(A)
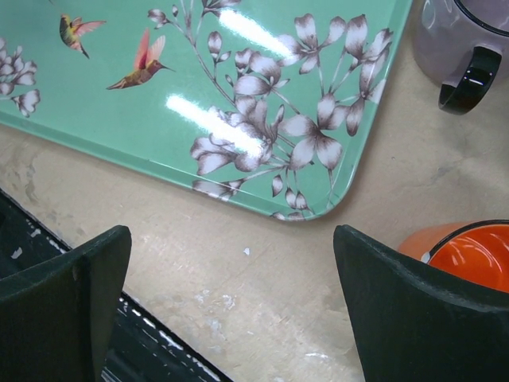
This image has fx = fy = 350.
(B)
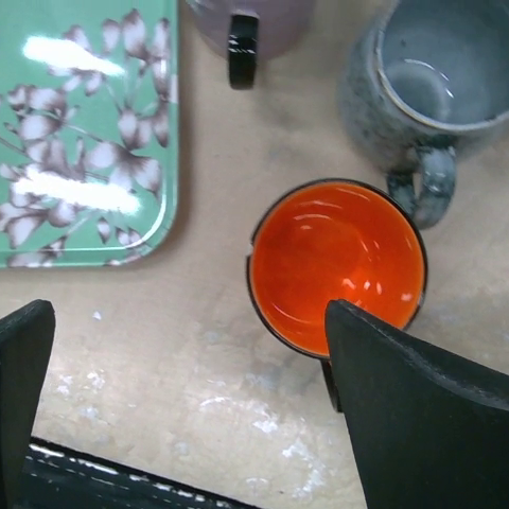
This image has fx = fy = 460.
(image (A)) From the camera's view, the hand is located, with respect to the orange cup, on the left.
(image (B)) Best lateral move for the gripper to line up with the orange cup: right.
